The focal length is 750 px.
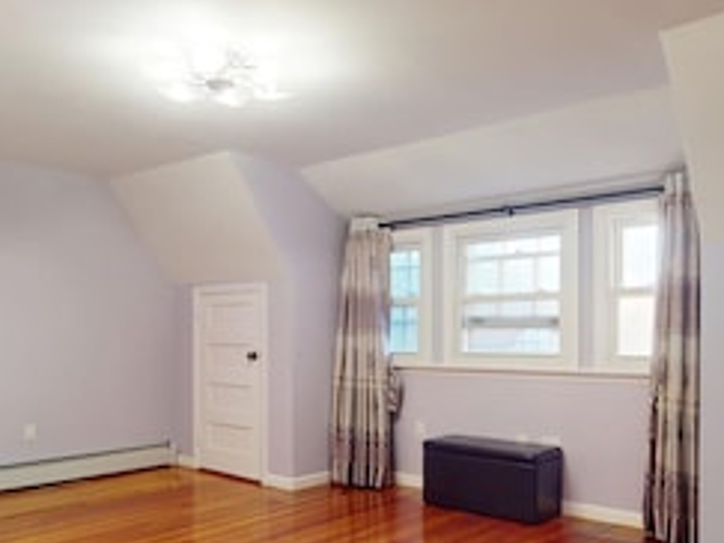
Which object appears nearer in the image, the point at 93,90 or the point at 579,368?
the point at 93,90

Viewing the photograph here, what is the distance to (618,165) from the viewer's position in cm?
449

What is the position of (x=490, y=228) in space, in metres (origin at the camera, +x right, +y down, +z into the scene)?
(0.82, -0.26, 5.27)

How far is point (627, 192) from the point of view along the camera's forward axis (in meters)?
4.66

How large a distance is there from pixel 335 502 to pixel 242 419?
3.76 ft

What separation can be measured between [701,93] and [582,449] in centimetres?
235

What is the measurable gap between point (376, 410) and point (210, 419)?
143 cm

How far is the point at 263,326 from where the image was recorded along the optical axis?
18.4ft

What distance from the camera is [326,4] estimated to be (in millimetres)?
2738

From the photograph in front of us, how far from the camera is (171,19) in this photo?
2.77m

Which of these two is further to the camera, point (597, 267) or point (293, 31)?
point (597, 267)

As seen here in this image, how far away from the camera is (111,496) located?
193 inches

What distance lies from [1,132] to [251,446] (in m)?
2.84

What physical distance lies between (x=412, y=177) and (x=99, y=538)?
294cm

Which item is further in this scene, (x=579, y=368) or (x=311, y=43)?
(x=579, y=368)

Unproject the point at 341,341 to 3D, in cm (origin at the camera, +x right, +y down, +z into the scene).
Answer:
(-19, 55, 566)

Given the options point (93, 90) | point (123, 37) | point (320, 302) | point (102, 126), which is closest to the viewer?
point (123, 37)

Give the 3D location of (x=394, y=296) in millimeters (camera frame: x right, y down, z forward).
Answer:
(209, 218, 5738)

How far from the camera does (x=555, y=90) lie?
3758 millimetres

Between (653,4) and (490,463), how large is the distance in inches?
108

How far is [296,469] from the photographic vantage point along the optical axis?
5390 millimetres

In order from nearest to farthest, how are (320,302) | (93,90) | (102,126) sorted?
(93,90) → (102,126) → (320,302)

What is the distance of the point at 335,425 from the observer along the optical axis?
562cm
